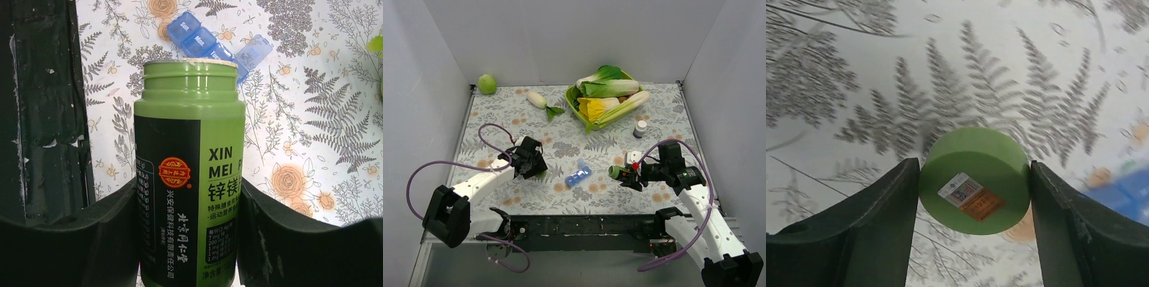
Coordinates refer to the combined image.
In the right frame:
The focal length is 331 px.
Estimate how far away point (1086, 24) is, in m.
0.18
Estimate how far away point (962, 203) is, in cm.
14.2
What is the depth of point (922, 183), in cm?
14.0
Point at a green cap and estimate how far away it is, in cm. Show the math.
Location: (977, 177)
Endpoints: (919, 181), (1028, 181)
Size in pixels = 1028 - 919 = 109 px
Physical size ≈ 4.6 cm
Distance from the camera = focal length * physical size / size in pixels = 331 * 4.6 / 109 = 14.0 cm
